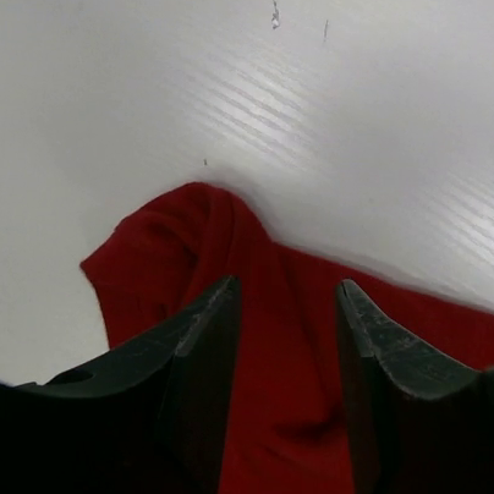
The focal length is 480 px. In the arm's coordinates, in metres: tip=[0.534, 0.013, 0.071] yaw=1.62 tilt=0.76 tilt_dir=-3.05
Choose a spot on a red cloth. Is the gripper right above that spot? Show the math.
Red cloth: at (193, 237)
Going straight down, the gripper lands at: (294, 258)
Gap right in the picture: about -0.040 m
Gap up in the picture: about 0.009 m
Picture right, in the arm's axes = (cos(yaw), sin(yaw)) = (cos(1.62), sin(1.62)) = (-0.049, 0.999)
Picture up, in the arm's axes = (-sin(yaw), cos(yaw)) = (-0.999, -0.049)
Move = gap right * picture right + gap up * picture up = -0.040 * (-0.049, 0.999) + 0.009 * (-0.999, -0.049) = (-0.007, -0.040) m
Goal = tip + move = (0.534, 0.013) + (-0.007, -0.040) = (0.527, -0.027) m
Distance to move = sqrt((-0.007)^2 + (-0.040)^2) = 0.041 m
Lined up (within 0.02 m)? 0.041 >= 0.02, so no
